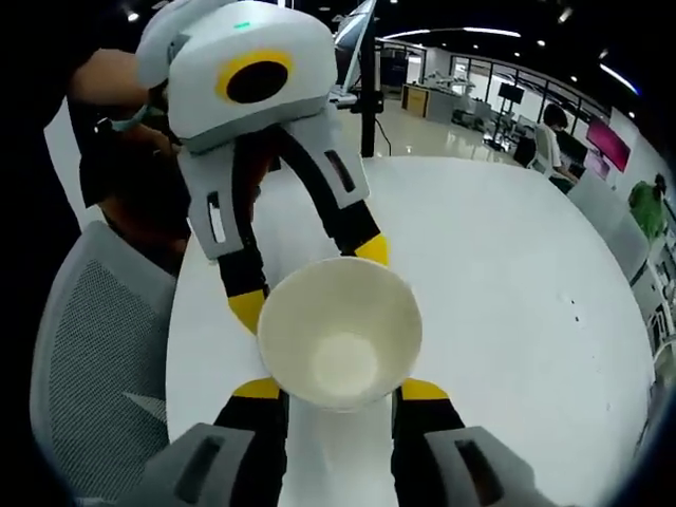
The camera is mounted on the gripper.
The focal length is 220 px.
Along the camera's viewing axis, the point at [307, 231] is 12.4 in out.
As the crow flies, the point at [186, 353] to the cups near [340, 333] is 7.9 in.
The depth of the point at [412, 216] exceeds that of the cups near [340, 333] by 8.1 in.
